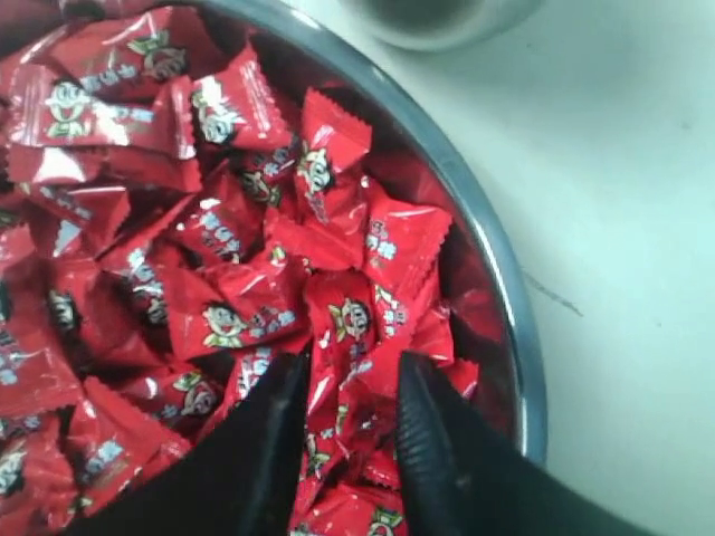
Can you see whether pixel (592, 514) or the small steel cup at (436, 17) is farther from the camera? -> small steel cup at (436, 17)
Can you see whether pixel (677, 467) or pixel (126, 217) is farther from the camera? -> pixel (677, 467)
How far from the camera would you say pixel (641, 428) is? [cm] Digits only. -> 18.9
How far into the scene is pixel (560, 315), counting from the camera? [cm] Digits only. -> 18.5
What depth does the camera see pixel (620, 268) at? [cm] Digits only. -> 18.7
